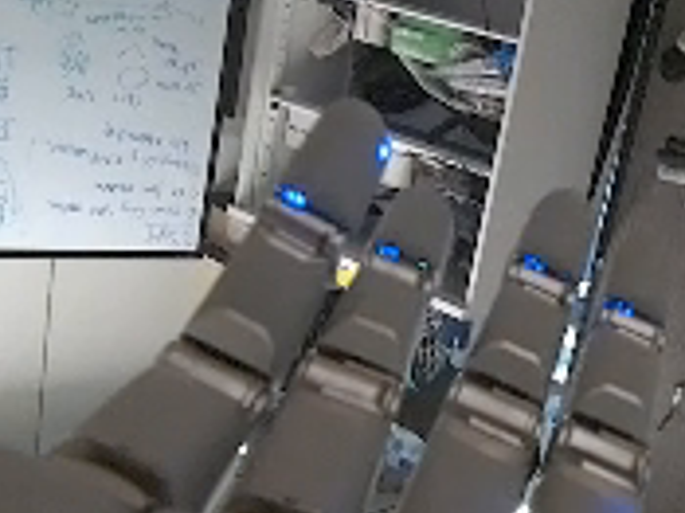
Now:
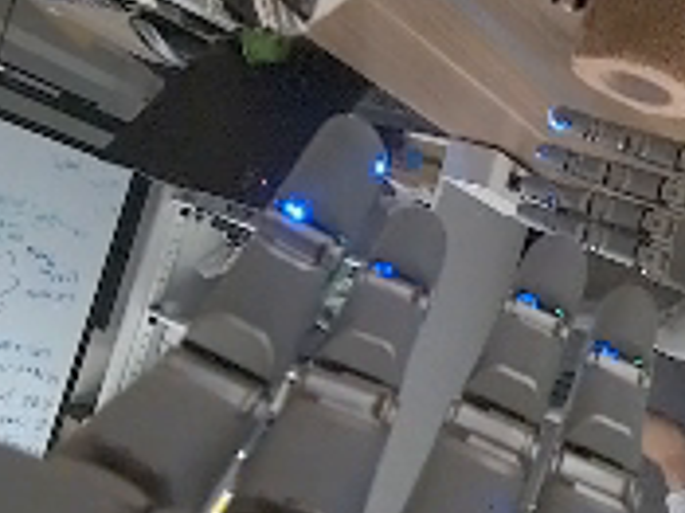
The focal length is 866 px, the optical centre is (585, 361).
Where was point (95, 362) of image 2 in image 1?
[229, 150]
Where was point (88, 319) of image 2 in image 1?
[216, 107]
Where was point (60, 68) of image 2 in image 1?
out of view
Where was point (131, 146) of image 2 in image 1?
out of view
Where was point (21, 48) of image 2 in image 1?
out of view
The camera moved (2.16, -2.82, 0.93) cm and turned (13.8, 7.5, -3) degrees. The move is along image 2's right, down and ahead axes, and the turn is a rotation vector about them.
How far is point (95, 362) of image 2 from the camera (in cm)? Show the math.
Same point in image 1: (229, 150)
Lens distortion: small, but non-square pixels can throw off triangulation
Estimated depth ~ 227.5 cm
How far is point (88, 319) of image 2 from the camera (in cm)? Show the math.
Same point in image 1: (216, 107)
Lens distortion: small, but non-square pixels can throw off triangulation
Estimated depth ~ 222.8 cm
